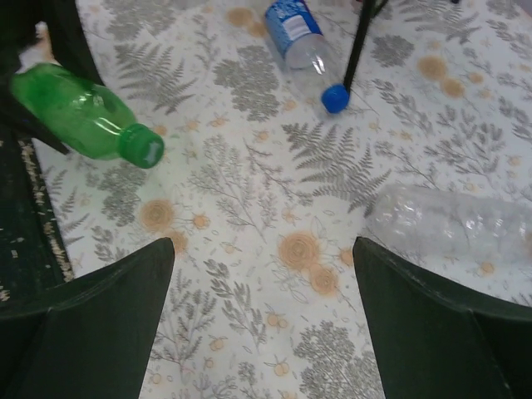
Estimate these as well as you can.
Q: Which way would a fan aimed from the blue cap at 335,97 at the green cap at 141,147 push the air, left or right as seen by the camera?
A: left
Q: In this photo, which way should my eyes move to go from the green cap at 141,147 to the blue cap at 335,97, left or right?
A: right
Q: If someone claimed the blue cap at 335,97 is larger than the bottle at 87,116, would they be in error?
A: yes
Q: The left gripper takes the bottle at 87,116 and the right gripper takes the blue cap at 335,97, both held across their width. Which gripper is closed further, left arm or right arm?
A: right arm
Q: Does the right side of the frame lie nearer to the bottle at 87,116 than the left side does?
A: no
